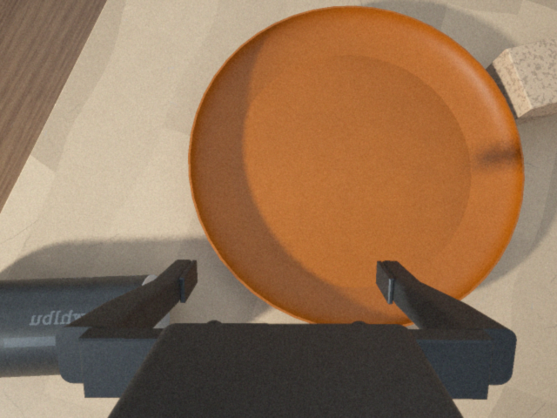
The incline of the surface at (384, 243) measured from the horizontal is 0°.
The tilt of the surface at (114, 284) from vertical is 34°.
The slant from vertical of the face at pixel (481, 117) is 61°.
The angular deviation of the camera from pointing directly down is 10°.
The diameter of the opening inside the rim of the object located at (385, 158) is 212mm.
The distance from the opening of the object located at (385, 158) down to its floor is 19mm.
